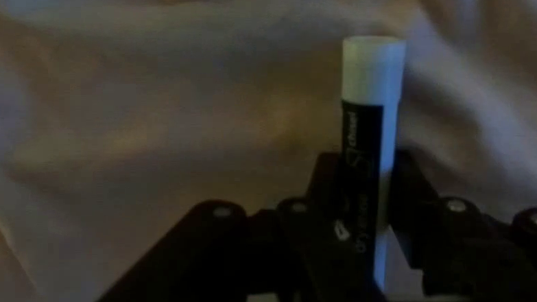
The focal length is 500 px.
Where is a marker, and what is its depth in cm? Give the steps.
Position in the image: (372, 51)
Edge pixels: (361, 256), (374, 36)
Size in the image = √((374 − 361)² + (256 − 36)²) = 220 px
True size ≈ 7.0 cm
Distance = focal length × true size / size in the image = 500 × 7.0 / 220 = 15.9 cm
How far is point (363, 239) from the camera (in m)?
0.160
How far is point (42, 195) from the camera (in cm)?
20.9
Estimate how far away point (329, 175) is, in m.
0.148
